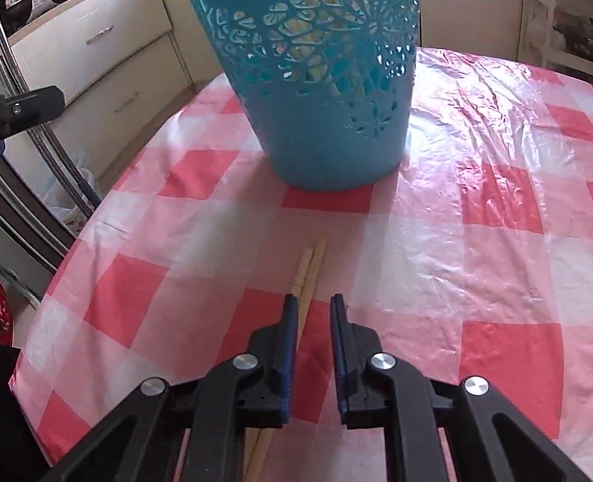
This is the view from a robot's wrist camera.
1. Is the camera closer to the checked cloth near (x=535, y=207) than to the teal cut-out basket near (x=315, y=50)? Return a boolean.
False
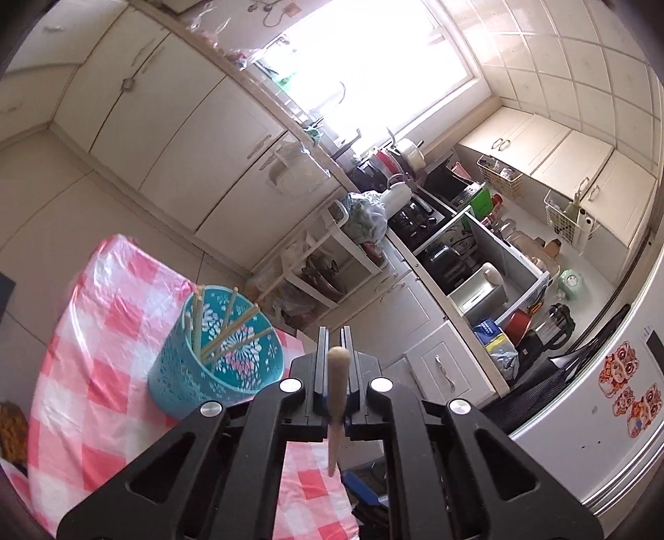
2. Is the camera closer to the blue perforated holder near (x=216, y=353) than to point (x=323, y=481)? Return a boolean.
True
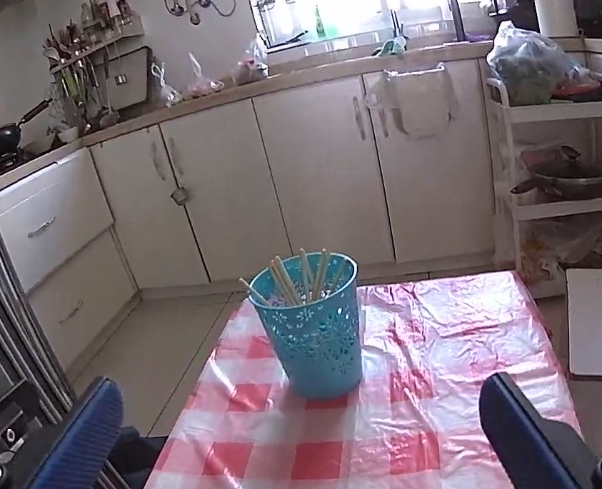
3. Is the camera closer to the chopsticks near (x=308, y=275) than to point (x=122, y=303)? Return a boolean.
True
